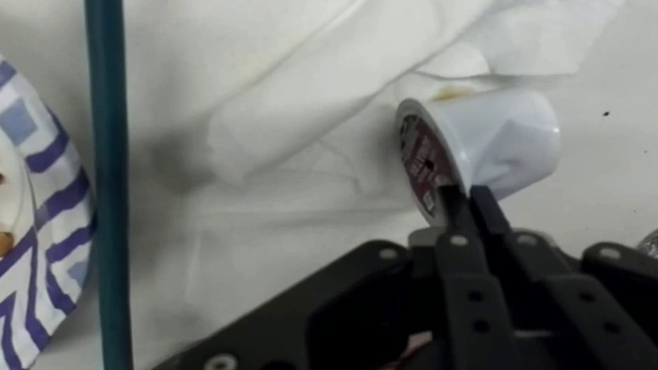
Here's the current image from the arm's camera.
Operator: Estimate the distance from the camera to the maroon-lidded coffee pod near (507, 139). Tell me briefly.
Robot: Roughly 16.0 centimetres from the viewpoint.
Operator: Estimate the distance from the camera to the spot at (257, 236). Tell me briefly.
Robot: Roughly 21.1 centimetres from the viewpoint.
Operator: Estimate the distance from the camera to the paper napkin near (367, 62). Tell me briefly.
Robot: Roughly 14.3 centimetres from the viewpoint.
